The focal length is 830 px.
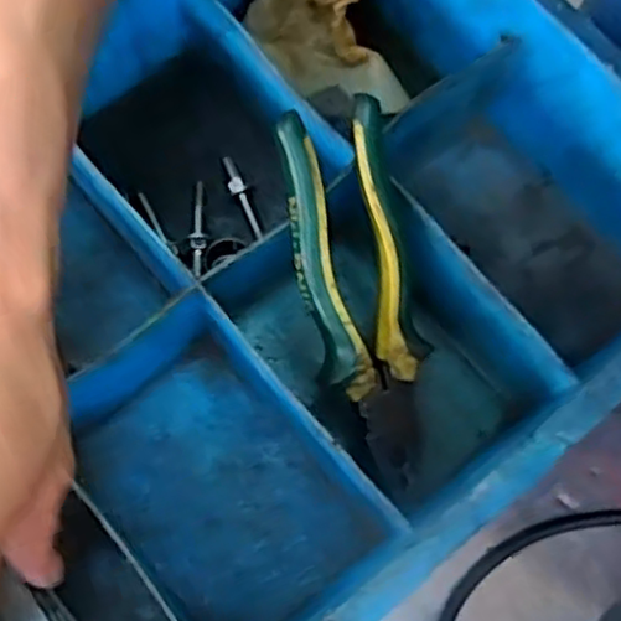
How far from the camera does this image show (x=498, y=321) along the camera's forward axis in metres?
0.39

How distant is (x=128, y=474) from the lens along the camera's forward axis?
41.2 cm

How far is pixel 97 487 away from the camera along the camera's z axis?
0.41 m

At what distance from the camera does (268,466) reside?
1.373 ft

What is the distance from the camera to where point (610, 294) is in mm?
459

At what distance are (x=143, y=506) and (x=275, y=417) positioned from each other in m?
0.08

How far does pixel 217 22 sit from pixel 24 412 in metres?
0.26

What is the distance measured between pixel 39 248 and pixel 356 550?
0.23 m

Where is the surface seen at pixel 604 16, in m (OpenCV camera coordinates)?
(0.149, -0.148, 0.454)

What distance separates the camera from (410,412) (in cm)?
40.1

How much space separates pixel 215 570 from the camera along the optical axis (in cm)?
39.9

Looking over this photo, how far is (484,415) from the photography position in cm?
43.6

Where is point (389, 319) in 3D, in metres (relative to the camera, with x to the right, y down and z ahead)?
(0.036, 0.006, 0.393)

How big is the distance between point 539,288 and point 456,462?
0.11 meters

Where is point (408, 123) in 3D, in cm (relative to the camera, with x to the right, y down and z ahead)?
(4.7, -9.1, 43.0)

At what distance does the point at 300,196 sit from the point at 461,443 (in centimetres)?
15.6

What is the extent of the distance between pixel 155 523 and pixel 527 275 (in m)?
0.24

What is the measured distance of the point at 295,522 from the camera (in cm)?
41.1
